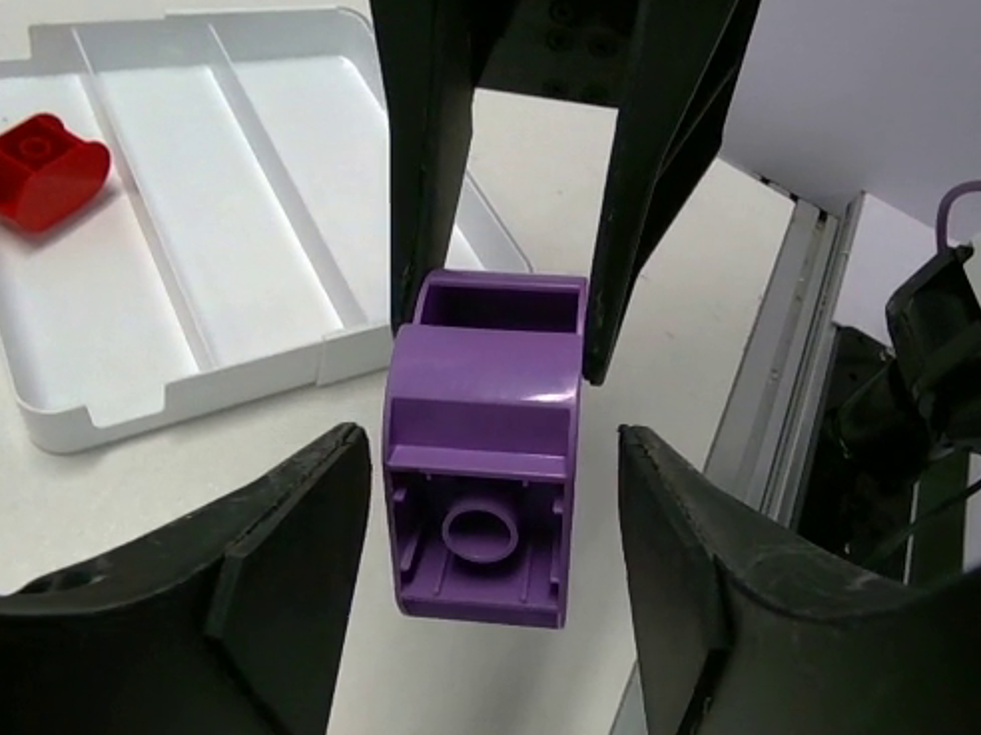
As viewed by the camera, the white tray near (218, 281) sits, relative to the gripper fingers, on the left.
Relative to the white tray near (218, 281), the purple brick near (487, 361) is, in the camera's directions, 6.3 in right, 1.6 in down and 11.6 in back.
